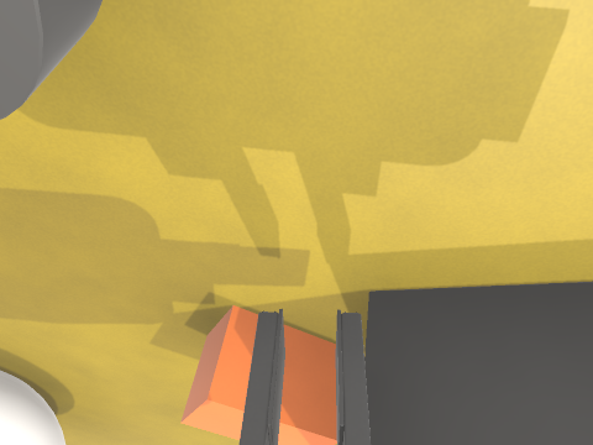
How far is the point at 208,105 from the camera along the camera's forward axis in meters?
0.099

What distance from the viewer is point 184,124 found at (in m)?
0.103

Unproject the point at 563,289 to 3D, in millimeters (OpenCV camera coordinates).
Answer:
(67, 17, 121)

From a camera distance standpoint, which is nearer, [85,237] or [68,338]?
[85,237]

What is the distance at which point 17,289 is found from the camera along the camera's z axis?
0.558ft

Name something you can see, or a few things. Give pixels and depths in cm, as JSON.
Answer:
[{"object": "block", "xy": [231, 375], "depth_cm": 14.3}]

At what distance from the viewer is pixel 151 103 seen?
0.330ft

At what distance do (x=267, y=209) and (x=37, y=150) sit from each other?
0.179 feet

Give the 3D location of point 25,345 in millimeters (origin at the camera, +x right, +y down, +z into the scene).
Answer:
(-111, 50, 206)

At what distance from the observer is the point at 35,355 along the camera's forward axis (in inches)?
8.36

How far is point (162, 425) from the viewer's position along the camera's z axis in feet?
0.859

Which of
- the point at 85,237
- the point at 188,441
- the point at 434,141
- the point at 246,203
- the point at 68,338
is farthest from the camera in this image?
the point at 188,441

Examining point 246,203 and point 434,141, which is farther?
point 246,203

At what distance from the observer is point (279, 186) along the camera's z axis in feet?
0.370

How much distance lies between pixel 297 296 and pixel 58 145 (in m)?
0.075

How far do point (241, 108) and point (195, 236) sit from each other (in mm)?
46

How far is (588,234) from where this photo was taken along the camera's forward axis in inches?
4.28
